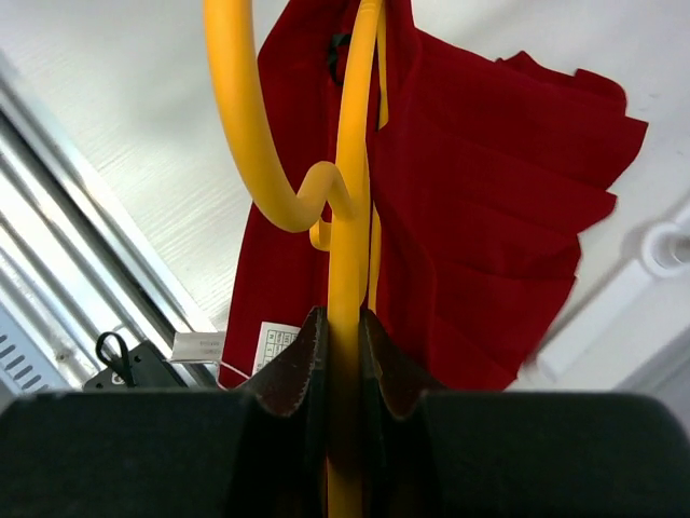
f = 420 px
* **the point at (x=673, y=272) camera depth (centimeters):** 40.9
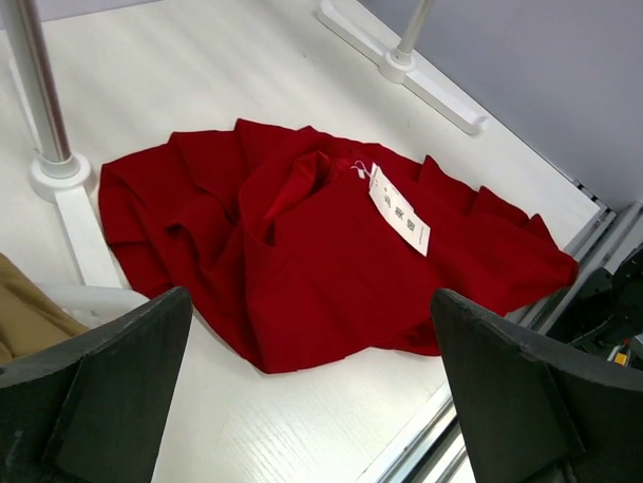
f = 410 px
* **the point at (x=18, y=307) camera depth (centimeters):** 24.6
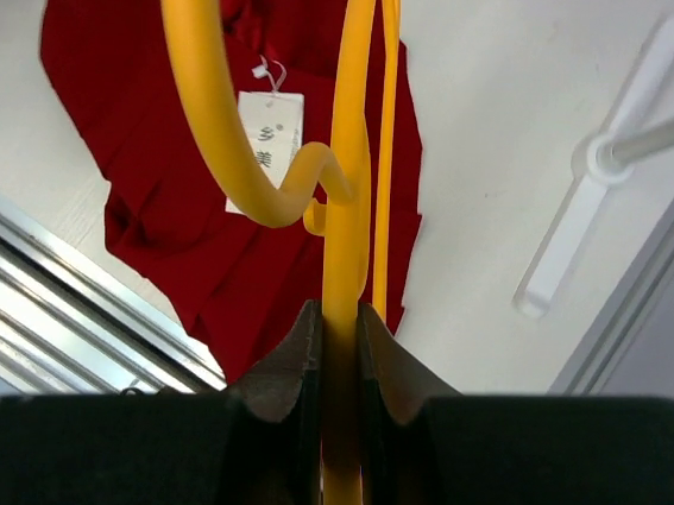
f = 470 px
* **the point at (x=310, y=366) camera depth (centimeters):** 9.1
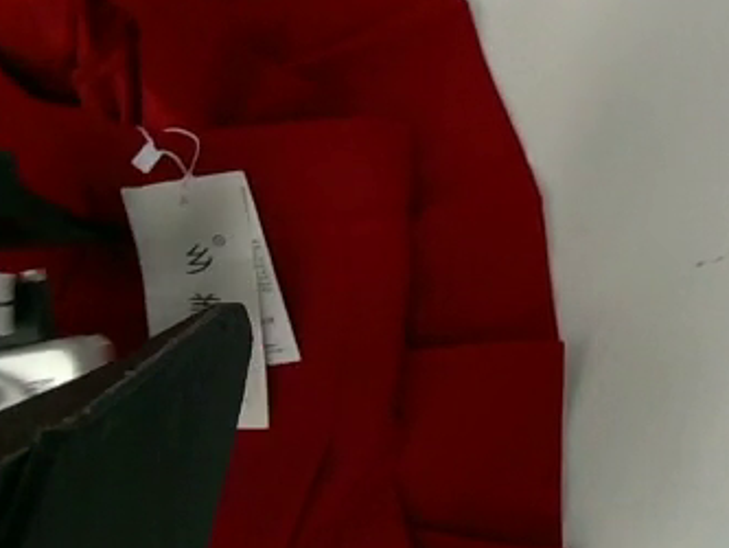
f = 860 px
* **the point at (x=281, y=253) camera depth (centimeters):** 37.8
